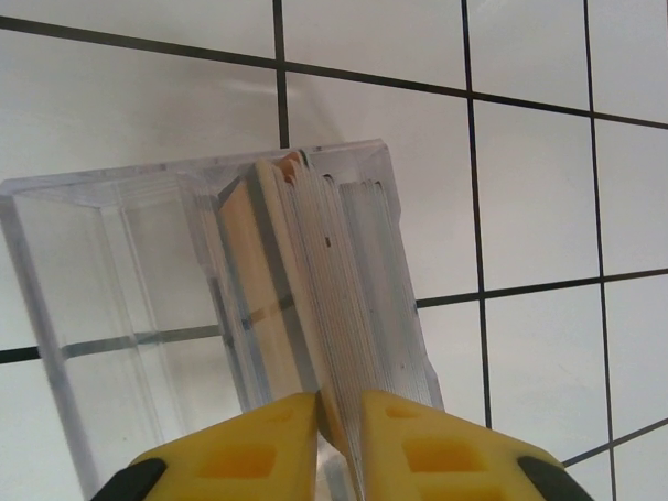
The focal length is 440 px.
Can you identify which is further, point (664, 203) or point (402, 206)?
point (664, 203)

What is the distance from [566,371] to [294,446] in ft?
0.748

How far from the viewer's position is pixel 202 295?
0.154 m

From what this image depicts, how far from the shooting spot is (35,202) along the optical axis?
0.432ft

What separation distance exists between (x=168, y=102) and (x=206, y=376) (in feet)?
0.318

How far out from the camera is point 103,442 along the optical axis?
0.453 ft

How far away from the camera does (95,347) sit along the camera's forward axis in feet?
0.452

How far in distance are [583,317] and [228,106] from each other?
0.744 ft

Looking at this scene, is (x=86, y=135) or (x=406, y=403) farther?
(x=86, y=135)

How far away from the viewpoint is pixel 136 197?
14.5 centimetres

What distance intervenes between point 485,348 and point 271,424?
0.167 m

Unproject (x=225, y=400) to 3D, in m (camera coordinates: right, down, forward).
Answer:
(-0.039, 0.054, 0.157)

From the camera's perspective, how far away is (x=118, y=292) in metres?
0.142

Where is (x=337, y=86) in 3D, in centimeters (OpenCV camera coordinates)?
(0.2, -6.9, 18.2)

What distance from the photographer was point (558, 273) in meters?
0.244

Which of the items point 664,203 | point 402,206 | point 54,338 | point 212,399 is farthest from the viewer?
point 664,203

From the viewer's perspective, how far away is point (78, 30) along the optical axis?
13.9 centimetres
